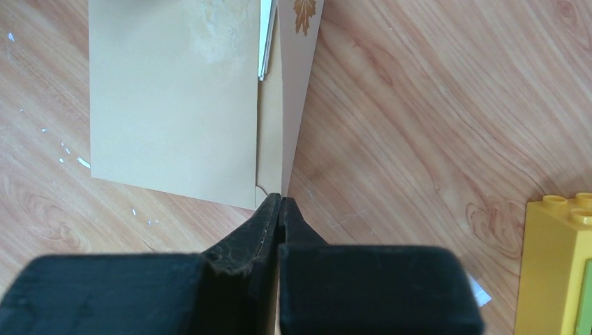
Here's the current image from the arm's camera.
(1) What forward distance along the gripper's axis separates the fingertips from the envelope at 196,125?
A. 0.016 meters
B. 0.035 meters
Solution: B.
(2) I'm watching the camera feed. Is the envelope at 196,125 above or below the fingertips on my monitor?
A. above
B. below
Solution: A.
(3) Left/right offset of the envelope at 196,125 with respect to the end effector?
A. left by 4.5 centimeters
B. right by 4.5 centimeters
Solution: A.
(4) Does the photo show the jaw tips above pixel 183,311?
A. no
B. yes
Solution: B.
